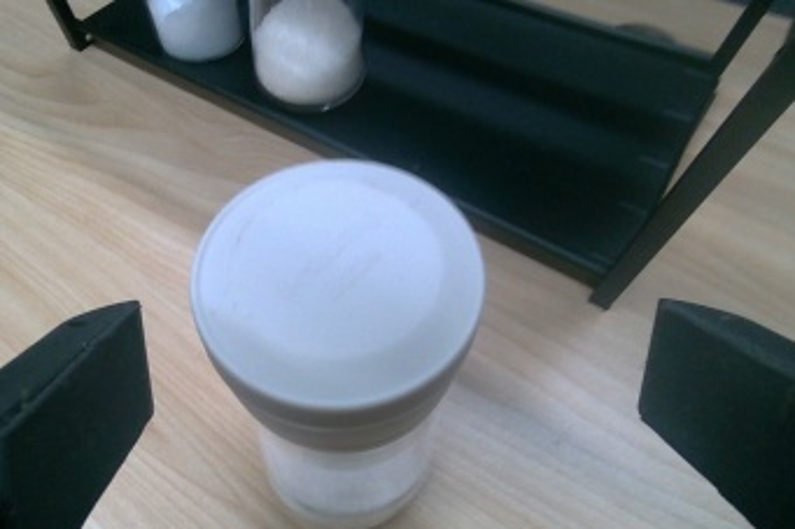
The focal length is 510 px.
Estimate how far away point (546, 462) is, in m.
0.21
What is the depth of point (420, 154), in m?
0.29
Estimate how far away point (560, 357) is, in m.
0.23
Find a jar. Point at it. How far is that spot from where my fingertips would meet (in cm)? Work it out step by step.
Where the fingertips would meet: at (384, 309), depth ≈ 11.2 cm
Jar: at (306, 31), depth ≈ 26.5 cm
Ahead = object depth − fingertip depth = 26.5 − 11.2 = 15.3 cm
Right of the fingertips ≈ -2.9 cm
Down from the fingertips ≈ -13.7 cm
Distance = √(ahead² + right² + down²) = √(15.3² + (-2.9)² + (-13.7)²) = 20.7 cm
